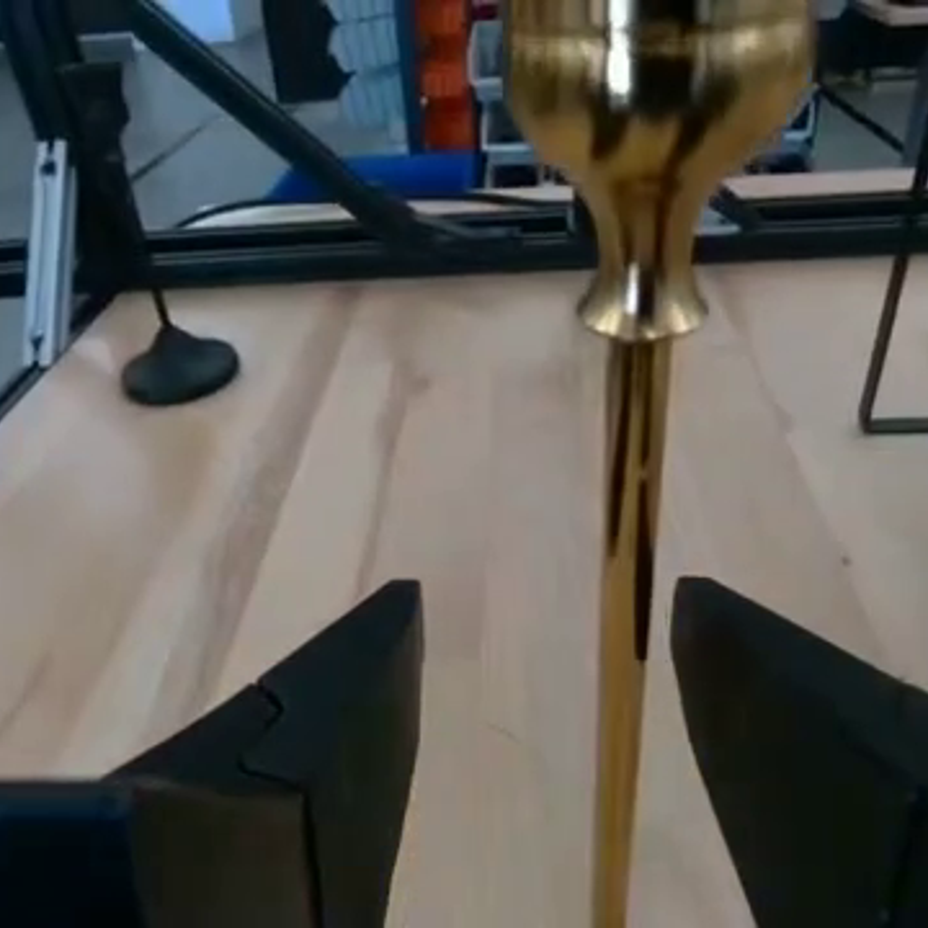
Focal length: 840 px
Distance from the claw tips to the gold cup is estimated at 3 in.
